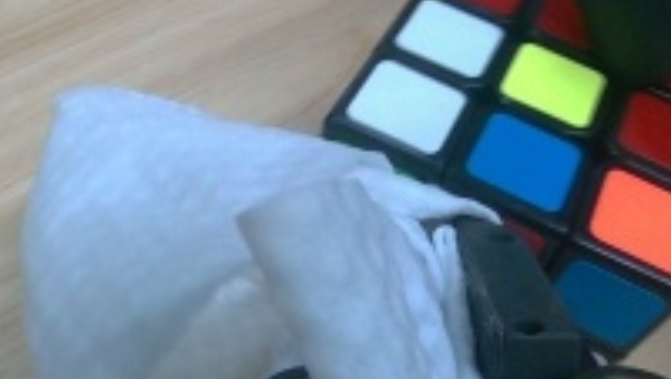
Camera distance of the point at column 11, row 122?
In this image, the depth of the point at column 11, row 122 is roughly 0.167 m.
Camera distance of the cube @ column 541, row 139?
In this image, the depth of the cube @ column 541, row 139 is roughly 0.111 m.
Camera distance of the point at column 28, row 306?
In this image, the depth of the point at column 28, row 306 is roughly 0.112 m.
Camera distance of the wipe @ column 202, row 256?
In this image, the depth of the wipe @ column 202, row 256 is roughly 0.096 m.
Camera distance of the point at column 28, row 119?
In this image, the depth of the point at column 28, row 119 is roughly 0.168 m.
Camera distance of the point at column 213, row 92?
In this image, the depth of the point at column 213, row 92 is roughly 0.182 m.
